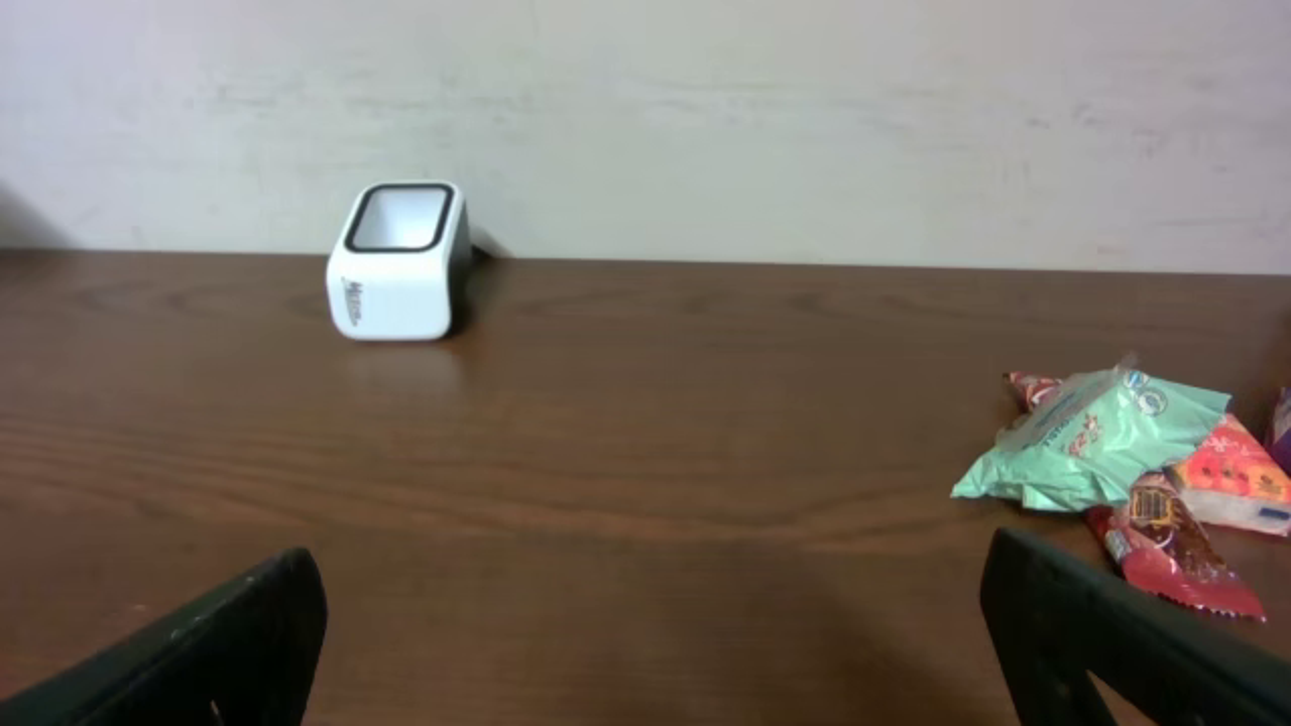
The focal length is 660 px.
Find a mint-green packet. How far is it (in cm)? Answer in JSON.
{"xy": [1122, 422], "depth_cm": 32.3}
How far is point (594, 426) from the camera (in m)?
0.397
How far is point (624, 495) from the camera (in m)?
0.347
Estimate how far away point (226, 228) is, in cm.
62.6
